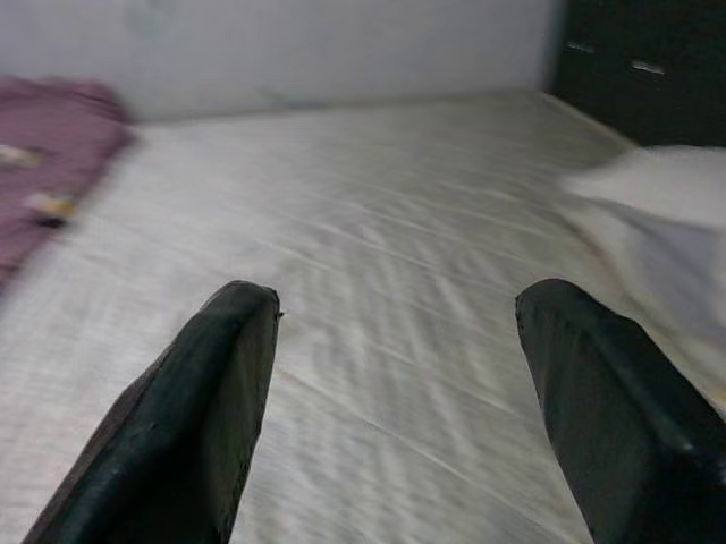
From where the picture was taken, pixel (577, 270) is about 71.3cm away.
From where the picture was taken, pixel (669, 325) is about 58.7cm away.
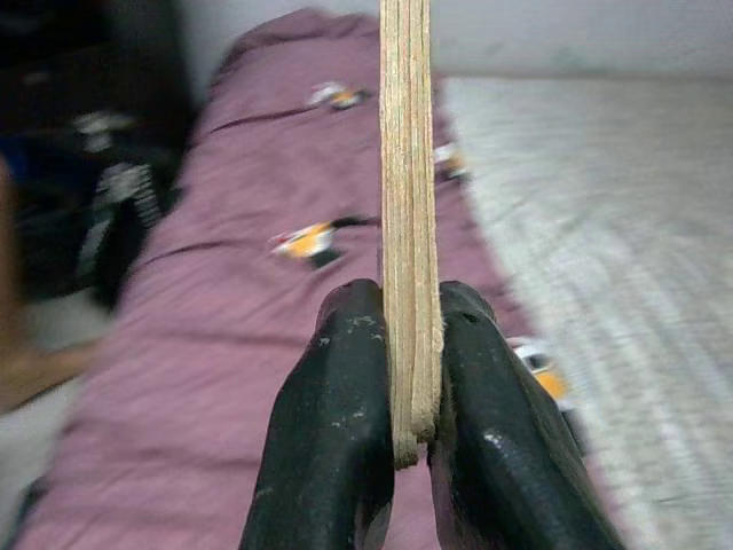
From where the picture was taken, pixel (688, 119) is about 105.0cm away.
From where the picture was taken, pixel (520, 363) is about 7.0cm away.
